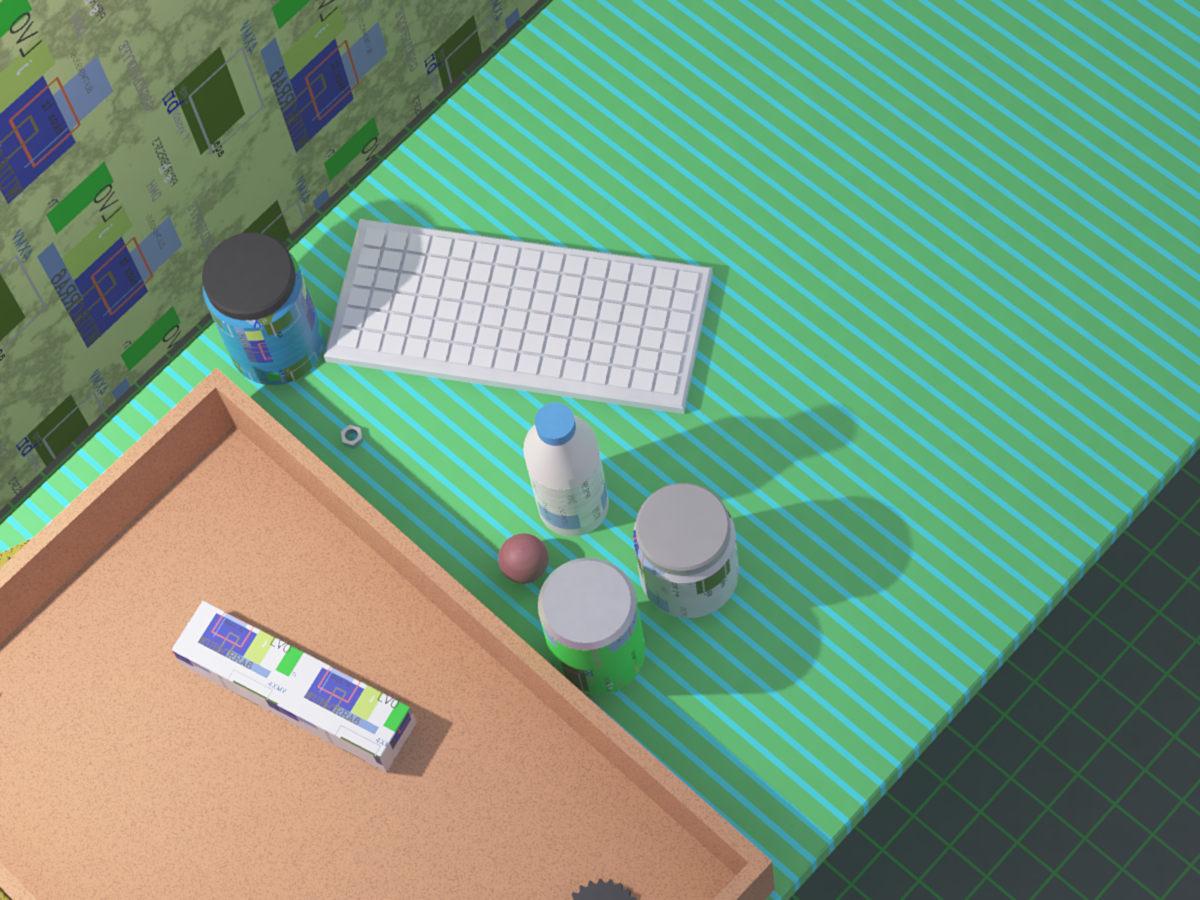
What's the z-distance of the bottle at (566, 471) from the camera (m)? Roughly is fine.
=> 2.2 m
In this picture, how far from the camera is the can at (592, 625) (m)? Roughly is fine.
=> 2.1 m
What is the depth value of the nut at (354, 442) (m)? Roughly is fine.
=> 2.3 m
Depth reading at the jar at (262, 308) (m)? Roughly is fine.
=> 2.2 m
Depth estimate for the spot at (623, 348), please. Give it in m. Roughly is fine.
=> 2.3 m
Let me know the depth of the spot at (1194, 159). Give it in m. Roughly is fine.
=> 2.4 m
